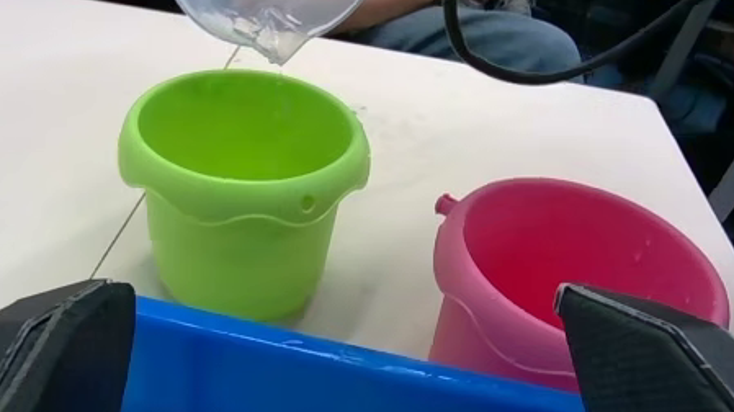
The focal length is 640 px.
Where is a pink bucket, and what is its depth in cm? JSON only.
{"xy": [496, 241], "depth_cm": 28.0}
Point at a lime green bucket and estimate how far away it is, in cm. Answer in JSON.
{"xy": [244, 159], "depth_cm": 33.4}
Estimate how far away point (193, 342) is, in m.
0.208
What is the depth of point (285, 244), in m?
0.266
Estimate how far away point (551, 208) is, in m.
0.282
